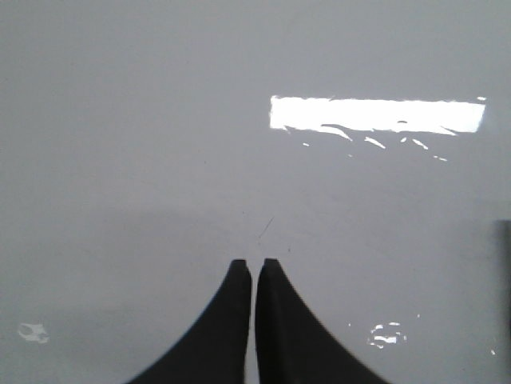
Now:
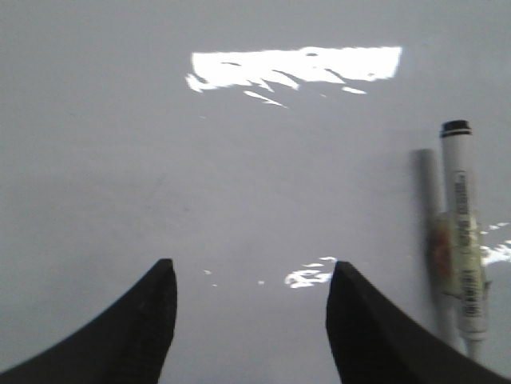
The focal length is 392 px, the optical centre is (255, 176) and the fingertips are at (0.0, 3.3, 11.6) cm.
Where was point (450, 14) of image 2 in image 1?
out of view
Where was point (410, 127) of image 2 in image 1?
[494, 195]
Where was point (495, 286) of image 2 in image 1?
out of view
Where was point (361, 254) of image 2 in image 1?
[445, 316]
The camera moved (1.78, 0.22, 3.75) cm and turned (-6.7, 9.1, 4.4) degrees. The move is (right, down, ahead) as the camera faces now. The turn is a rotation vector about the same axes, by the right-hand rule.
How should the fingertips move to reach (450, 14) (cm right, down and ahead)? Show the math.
Same point in image 1: out of view, so can't triangulate
Estimated depth ≈ 25.1 cm
Right of the camera ≈ 12.3 cm
Down from the camera ≈ -10.2 cm
From the fingertips = (right, down, depth) - fingertips = (12.3, -10.2, 25.1) - (0.0, 3.3, 11.6) = (12.3, -13.5, 13.5) cm
Is that point where the fingertips would close? no
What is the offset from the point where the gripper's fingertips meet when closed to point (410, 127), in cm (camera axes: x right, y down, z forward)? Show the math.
Same point in image 1: (494, 195)
Lens distortion: small
With the camera's turn undone = (494, 195) rotated by (6.7, -9.1, -4.4) degrees = (415, 135)
Shift in y = 135 - 127 = 8 px, too small to triangulate
Estimated depth ≈ 23.7 cm
Right of the camera = (x - centre x) × depth / focal length = (410 - 255) × 23.7 / 392 = 9.4 cm
Down from the camera = (y - centre y) × depth / focal length = (127 - 176) × 23.7 / 392 = -3.0 cm
From the fingertips = (right, down, depth) - fingertips = (9.4, -3.0, 23.7) - (0.0, 3.3, 11.6) = (9.4, -6.3, 12.1) cm
Is that point where the fingertips would close? no
